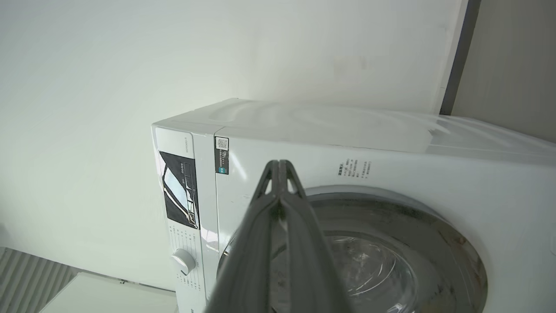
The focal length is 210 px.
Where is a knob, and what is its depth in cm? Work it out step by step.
Pixel: (182, 261)
Edge pixels: (174, 251), (192, 269)
Apparent size = sqrt((192 - 174)^2 + (269 - 251)^2) = 25 px
Actual size: about 5.6 cm
Depth = focal length * actual size / apparent size = 210 * 5.6 / 25 = 47.0 cm
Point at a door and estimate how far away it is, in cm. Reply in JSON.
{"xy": [391, 217], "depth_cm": 31.5}
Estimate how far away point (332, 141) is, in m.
0.355
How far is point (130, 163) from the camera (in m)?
1.139
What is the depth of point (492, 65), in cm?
63.7
